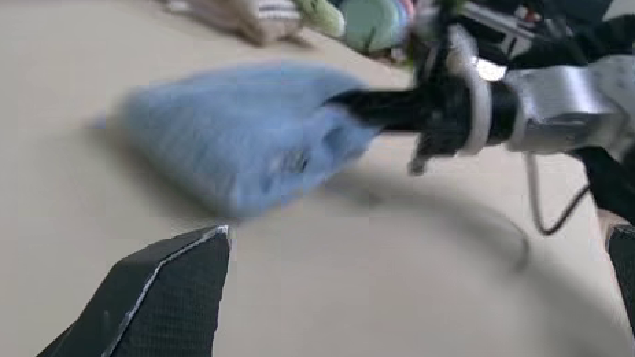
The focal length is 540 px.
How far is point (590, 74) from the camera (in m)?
0.400
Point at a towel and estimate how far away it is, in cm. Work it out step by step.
Position in the image: (248, 139)
Endpoints: (155, 164), (347, 113)
Apparent span = √((347 - 155)² + (164 - 113)²) = 199 px
Actual span ≈ 12.4 cm
Distance from the camera = focal length × actual span / apparent span = 540 × 12.4 / 199 = 33.6 cm
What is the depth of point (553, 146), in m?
0.398
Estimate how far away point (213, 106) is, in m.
0.324
